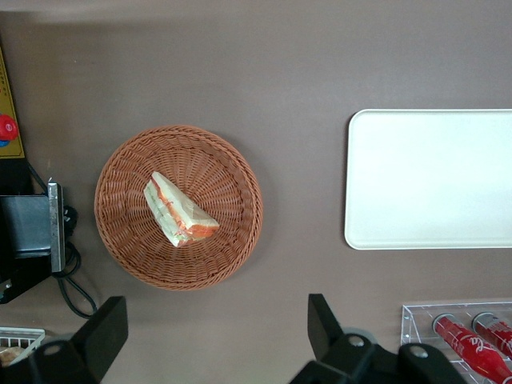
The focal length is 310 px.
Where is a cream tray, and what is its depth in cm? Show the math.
Location: (429, 177)
Edge pixels: (427, 109), (428, 248)
Apparent size = √((428 - 427)² + (248 - 109)²) = 139 px
Actual size ≈ 26.7 cm
Distance = focal length × actual size / apparent size = 310 × 26.7 / 139 = 59.5 cm
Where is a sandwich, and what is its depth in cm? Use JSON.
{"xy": [178, 210], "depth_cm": 48.7}
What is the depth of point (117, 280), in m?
0.620
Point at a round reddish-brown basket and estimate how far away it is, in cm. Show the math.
Location: (232, 247)
Edge pixels: (94, 208), (262, 208)
Apparent size = 262 - 94 = 168 px
Actual size ≈ 29.3 cm
Distance = focal length × actual size / apparent size = 310 × 29.3 / 168 = 54.1 cm
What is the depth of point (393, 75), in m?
0.561
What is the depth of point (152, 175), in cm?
54.7
